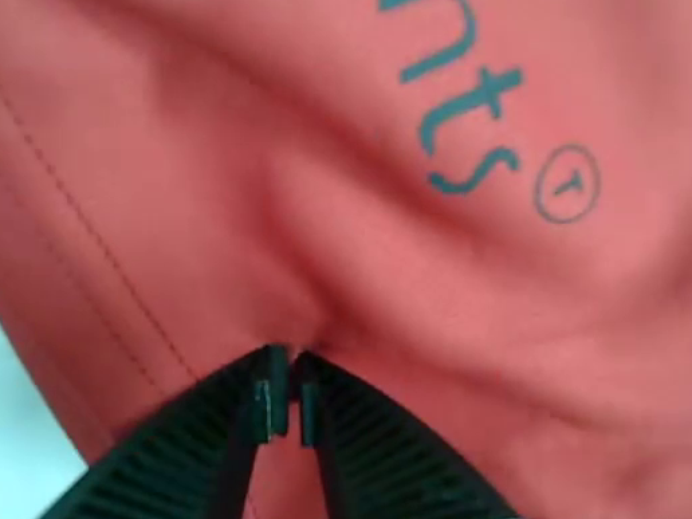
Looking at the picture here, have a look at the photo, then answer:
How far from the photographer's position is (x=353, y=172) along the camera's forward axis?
121 mm

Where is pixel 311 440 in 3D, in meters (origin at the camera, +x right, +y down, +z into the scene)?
(-0.006, 0.034, 0.114)

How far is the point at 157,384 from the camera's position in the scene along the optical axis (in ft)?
0.40

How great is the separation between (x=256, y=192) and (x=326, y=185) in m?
0.01

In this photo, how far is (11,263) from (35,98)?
0.106 feet

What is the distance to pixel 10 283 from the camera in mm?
117

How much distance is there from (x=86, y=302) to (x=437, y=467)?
7.4cm

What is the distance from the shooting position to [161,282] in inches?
4.66

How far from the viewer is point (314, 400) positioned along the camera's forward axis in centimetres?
11.5

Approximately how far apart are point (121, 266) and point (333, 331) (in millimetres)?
47

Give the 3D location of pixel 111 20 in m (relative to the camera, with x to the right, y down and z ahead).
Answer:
(-0.042, -0.043, 0.108)

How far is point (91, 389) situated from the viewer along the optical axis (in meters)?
0.12

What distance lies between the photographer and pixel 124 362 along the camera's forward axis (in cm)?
12.1

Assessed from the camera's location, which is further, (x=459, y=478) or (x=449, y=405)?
(x=449, y=405)

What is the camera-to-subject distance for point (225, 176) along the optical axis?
11.9 cm

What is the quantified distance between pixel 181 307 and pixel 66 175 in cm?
3.3

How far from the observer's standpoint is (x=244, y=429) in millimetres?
106

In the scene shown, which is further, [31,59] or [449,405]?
[449,405]

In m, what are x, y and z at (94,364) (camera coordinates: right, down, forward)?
(-0.052, 0.021, 0.121)

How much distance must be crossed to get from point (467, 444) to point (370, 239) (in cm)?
5.7

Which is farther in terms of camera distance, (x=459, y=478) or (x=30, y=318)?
(x=30, y=318)
